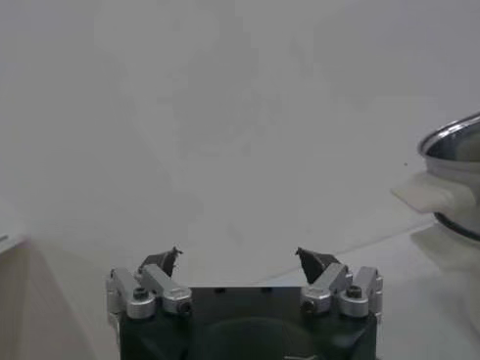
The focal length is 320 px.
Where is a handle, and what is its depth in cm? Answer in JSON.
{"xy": [431, 194], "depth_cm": 30.3}
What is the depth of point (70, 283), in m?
0.668
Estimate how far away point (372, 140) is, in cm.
61.7
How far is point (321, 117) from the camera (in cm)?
60.6
